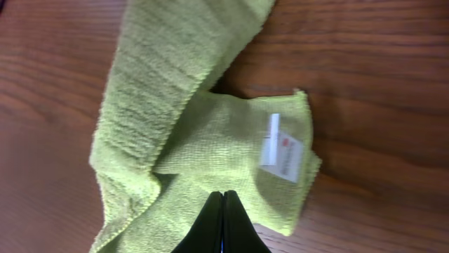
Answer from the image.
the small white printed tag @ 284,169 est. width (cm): 2.1
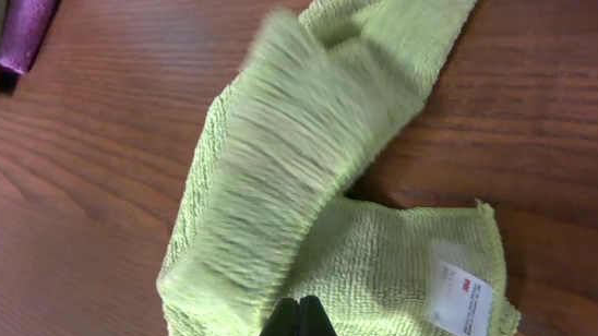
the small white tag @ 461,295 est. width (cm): 2.0
